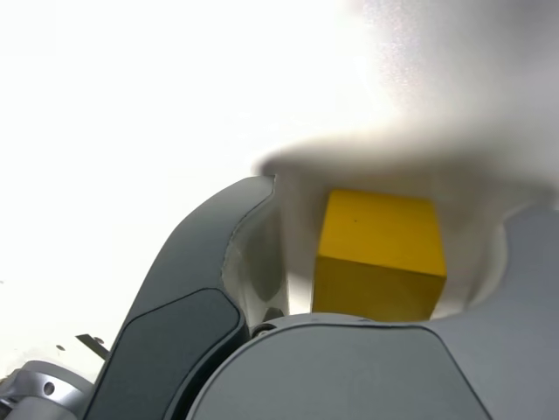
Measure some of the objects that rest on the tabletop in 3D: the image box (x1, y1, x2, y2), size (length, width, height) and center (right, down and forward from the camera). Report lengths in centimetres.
yellow cube: [313, 190, 446, 322], [3.9, 2.8, 4.0], [3.6, 1.5, 12.8] cm

